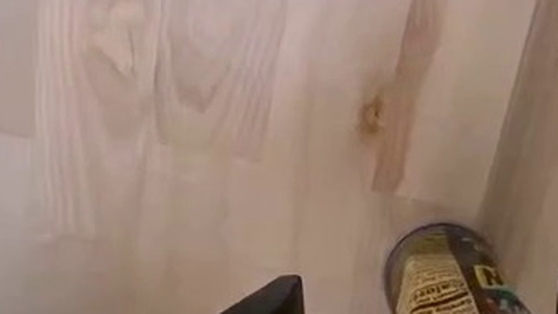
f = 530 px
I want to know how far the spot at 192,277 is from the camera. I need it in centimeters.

The depth is 23.7 cm.

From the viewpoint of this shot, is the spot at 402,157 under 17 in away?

yes

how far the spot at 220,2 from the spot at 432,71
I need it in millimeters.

roughly 86 mm

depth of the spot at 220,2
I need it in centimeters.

The spot at 220,2 sits about 21.6 cm away.

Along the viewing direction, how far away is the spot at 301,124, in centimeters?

It's roughly 21.9 cm from the lens.

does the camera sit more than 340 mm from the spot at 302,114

no

